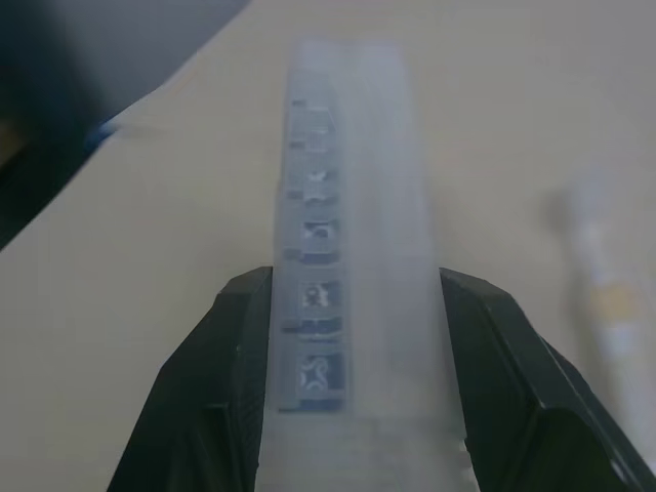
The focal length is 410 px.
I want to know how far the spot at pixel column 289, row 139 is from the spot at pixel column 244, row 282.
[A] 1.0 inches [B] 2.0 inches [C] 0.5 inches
[B]
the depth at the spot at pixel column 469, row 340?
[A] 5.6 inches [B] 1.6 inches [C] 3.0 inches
[C]
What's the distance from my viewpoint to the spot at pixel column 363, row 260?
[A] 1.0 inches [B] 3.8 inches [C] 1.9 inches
[B]
